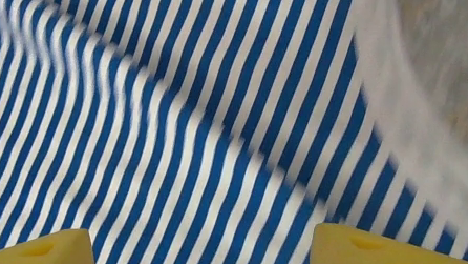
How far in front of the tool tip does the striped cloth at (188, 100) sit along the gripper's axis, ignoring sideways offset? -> 3.8 in.
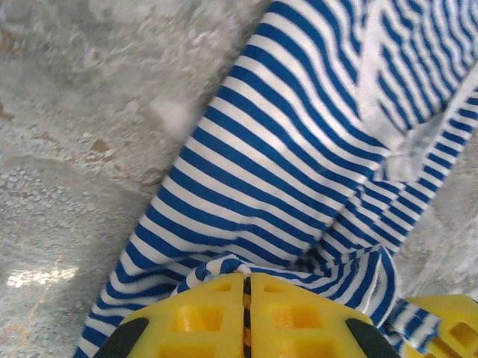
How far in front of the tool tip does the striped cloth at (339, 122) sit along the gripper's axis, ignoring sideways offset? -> 3.1 in.
